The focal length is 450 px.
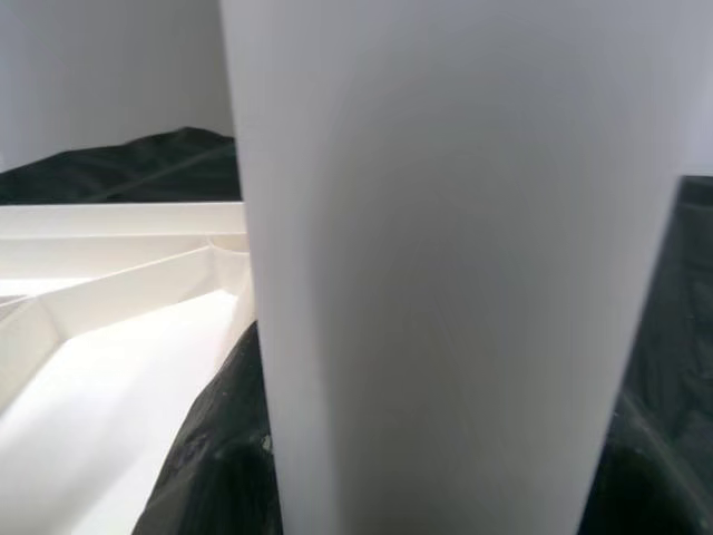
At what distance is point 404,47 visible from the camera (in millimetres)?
45

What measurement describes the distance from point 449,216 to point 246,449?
3.7 centimetres

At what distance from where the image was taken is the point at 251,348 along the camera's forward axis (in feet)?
0.213

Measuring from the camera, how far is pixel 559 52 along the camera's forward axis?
45 millimetres

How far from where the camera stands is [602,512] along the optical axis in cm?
6.0

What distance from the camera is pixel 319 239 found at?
54 mm

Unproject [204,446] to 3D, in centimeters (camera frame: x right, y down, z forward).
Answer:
(-1.9, 2.4, 5.7)

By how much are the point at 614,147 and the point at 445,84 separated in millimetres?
23

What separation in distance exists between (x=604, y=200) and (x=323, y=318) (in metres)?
0.036

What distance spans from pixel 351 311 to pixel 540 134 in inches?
1.12

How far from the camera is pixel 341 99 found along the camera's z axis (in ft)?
0.161

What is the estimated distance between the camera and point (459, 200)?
0.158 ft

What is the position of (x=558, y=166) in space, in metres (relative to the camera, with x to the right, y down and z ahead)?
(0.022, -0.010, 0.049)

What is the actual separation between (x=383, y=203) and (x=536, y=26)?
2.3 centimetres

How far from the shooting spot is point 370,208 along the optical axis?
0.050m

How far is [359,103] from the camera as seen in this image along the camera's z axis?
4.8 centimetres

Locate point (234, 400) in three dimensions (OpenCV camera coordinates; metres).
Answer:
(-0.016, 0.018, 0.059)
